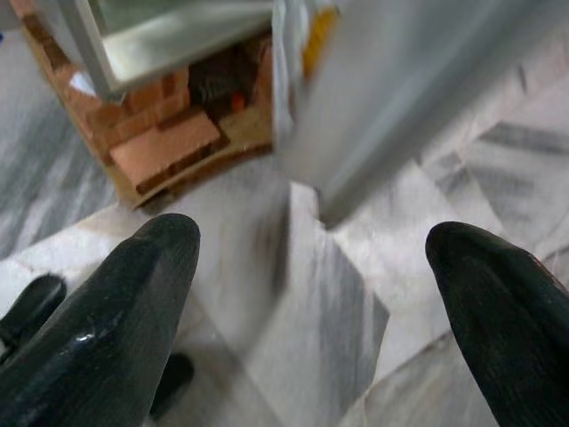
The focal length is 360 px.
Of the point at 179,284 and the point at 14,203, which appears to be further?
the point at 14,203

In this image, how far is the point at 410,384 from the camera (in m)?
0.718

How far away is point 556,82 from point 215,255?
1.106 m

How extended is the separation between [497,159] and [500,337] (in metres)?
1.005

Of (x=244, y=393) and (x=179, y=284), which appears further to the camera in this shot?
(x=244, y=393)

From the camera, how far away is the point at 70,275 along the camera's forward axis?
654mm

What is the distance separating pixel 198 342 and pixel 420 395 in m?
0.453

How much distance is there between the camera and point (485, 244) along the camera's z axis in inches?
3.15

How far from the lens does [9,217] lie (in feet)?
2.224

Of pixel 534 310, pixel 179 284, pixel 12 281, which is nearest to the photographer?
pixel 534 310

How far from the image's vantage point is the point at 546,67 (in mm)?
1066

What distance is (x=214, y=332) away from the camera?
67.5cm

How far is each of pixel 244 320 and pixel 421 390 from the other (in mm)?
384

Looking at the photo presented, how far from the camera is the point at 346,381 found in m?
0.696

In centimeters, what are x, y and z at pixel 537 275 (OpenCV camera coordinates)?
(4.8, 1.2, 6.7)

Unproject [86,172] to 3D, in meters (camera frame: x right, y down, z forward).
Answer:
(-0.401, -0.078, 0.727)

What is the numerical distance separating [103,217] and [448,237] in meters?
0.714

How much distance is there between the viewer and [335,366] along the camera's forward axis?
0.701 metres

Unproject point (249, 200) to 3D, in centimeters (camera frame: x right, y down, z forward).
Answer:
(-7.3, -2.0, 75.9)

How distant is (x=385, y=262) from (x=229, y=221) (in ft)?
1.142

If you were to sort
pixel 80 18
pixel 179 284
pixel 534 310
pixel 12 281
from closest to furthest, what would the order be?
pixel 534 310, pixel 179 284, pixel 80 18, pixel 12 281

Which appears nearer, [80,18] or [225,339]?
[80,18]

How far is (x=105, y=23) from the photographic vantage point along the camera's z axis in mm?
440
